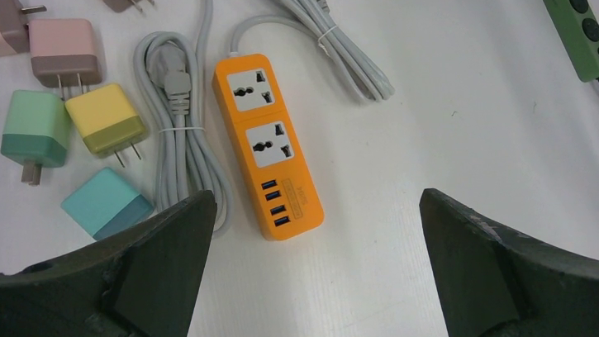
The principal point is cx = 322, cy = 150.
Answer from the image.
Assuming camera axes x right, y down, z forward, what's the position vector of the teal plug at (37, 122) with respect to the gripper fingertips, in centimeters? [-18.7, -3.7, 8.5]
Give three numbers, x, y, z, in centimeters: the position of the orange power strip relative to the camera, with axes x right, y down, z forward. [-6.1, -4.5, 29.9]
